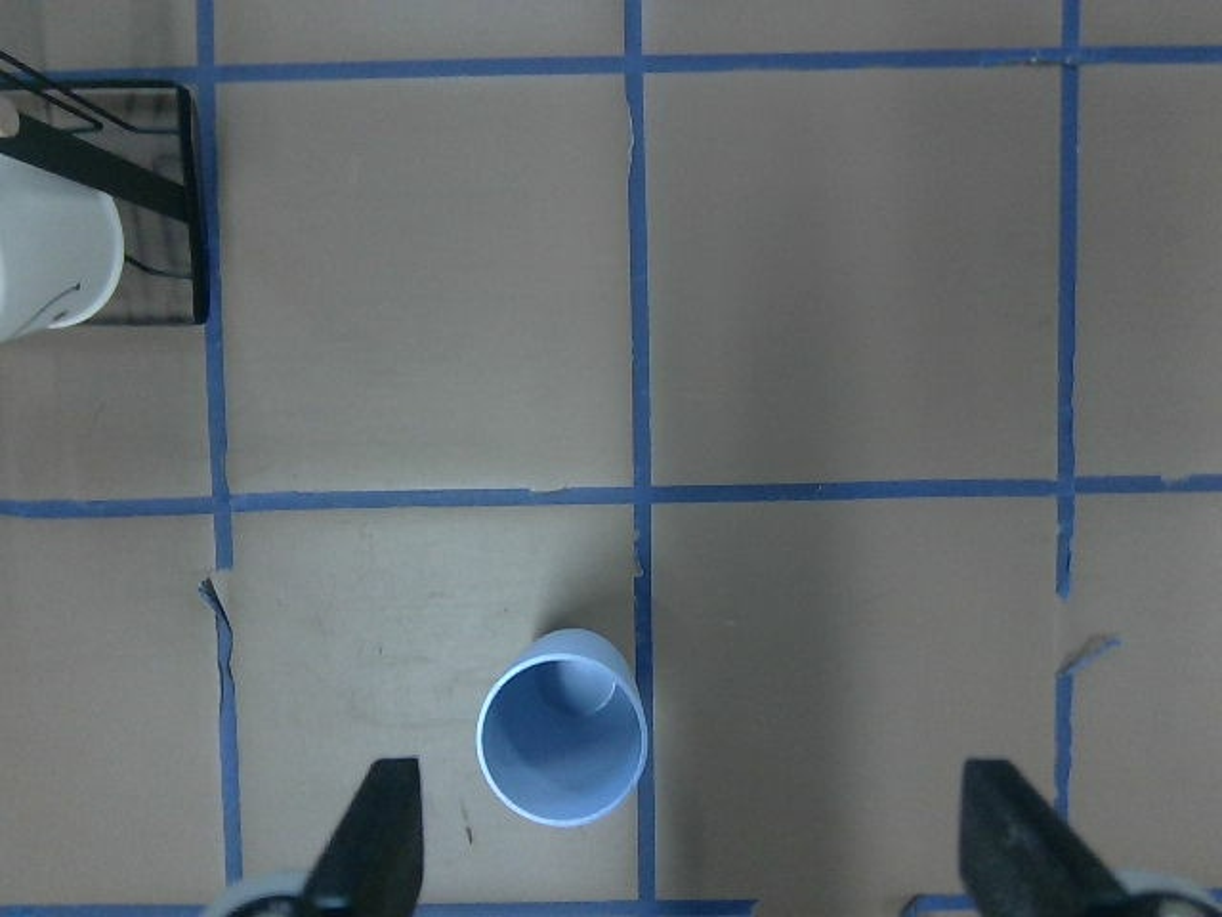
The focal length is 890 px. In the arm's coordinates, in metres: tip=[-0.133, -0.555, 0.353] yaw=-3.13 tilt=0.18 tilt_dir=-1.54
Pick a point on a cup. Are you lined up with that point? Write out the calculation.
Cup: at (566, 738)
Where the gripper would land: (646, 604)
Error right in the image ≈ -0.047 m
Error up in the image ≈ -0.071 m
Image right, in the arm's axes = (cos(yaw), sin(yaw)) = (cos(-3.13), sin(-3.13)) = (-1.000, -0.012)
Image up, in the arm's axes = (-sin(yaw), cos(yaw)) = (0.012, -1.000)
Move = error right × image right + error up × image up = -0.047 × (-1.000, -0.012) + (-0.071) × (0.012, -1.000) = (0.046, 0.072) m
Target = tip + move = (-0.133, -0.555) + (0.046, 0.072) = (-0.087, -0.483) m
Length of the move = √(0.046² + 0.072²) = 0.085 m
Lined up (within 0.02 m)? 0.085 ≥ 0.02, so no
